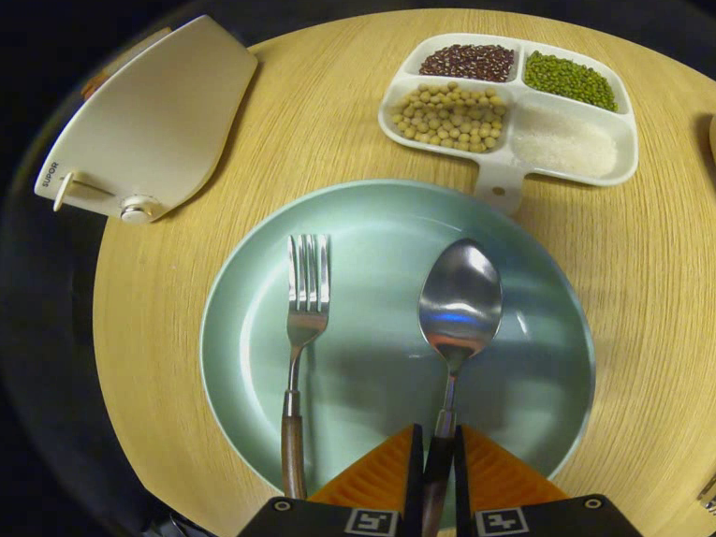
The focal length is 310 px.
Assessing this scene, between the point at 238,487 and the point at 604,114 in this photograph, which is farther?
the point at 238,487

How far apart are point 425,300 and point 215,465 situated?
9.98 inches

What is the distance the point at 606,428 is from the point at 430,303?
147 mm

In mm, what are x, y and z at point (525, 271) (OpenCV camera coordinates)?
(78, 0, 129)

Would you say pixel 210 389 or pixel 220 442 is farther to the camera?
pixel 220 442

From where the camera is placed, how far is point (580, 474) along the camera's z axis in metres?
0.11

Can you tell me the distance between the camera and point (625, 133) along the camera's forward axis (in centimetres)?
12.3

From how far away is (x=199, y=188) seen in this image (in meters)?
0.22

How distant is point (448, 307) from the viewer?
5.50 inches

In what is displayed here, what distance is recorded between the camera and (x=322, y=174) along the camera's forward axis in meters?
0.20

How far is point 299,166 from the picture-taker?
8.23 inches

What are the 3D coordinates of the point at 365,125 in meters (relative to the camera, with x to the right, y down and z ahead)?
(-0.002, -0.117, 0.198)

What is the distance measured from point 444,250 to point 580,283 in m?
0.08

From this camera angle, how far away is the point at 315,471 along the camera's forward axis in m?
0.16

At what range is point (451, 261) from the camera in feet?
0.47

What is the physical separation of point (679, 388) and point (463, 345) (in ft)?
0.52

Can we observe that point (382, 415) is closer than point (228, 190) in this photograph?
Yes

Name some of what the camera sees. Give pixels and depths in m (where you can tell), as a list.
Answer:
- fork [303,331]: 0.171 m
- spoon [458,317]: 0.137 m
- pale green plate [525,397]: 0.126 m
- cream appliance [151,125]
- white divided tray [499,181]: 0.141 m
